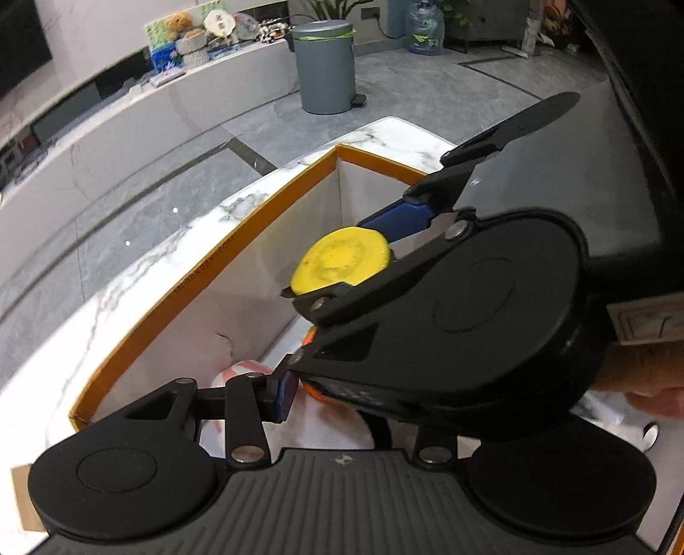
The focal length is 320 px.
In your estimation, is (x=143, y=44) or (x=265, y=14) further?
(x=265, y=14)

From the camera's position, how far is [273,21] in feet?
3.421

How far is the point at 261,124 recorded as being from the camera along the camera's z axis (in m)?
1.084

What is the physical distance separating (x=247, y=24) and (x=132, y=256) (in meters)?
1.092

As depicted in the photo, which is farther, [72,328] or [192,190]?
[192,190]

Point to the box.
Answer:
[188,273]

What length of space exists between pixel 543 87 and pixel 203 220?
1948 mm

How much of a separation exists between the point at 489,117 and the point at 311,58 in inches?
28.10

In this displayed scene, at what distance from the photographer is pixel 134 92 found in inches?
36.32

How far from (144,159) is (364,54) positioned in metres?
1.356

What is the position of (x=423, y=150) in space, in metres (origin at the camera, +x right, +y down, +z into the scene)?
(0.091, -0.145, 0.324)

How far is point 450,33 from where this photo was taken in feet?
4.899

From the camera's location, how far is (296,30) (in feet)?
2.730

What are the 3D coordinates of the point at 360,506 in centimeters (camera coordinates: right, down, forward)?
(0.3, 3.9, 4.6)

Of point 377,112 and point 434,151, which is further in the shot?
point 377,112

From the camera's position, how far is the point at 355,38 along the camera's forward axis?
141.5 centimetres

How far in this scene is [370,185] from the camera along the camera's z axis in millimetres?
181

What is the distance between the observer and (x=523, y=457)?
0.051 meters
